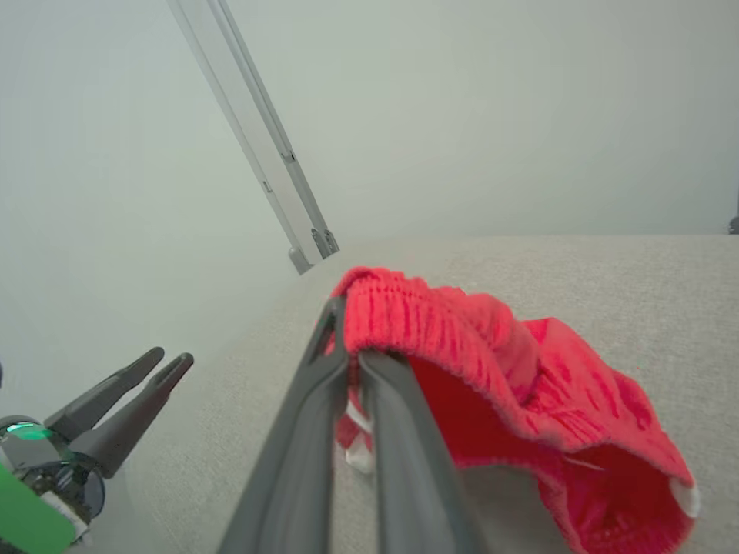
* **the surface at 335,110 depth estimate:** 87.2 cm
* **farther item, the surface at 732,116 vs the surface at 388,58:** the surface at 388,58
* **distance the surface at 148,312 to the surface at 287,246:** 40.6 cm
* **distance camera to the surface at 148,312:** 78.6 cm
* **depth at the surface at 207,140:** 88.0 cm
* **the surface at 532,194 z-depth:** 73.5 cm
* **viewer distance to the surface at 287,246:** 106.3 cm
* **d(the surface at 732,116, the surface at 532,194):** 29.0 cm
